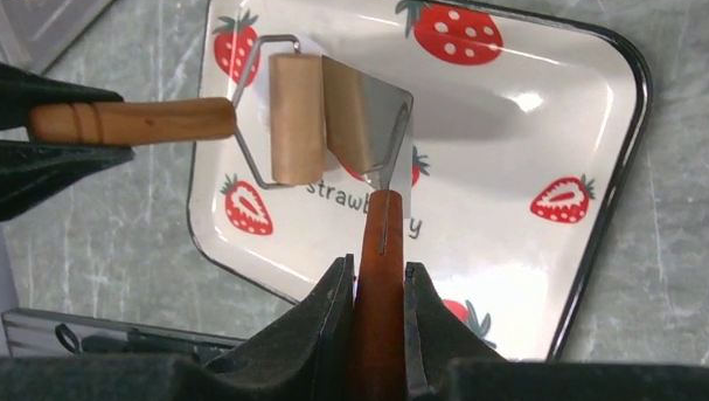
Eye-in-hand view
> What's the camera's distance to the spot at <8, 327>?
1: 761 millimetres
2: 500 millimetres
1
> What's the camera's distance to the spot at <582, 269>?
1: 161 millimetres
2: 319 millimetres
2
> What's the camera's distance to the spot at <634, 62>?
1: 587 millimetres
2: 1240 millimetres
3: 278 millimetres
3
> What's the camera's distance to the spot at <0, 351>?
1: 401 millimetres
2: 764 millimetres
2
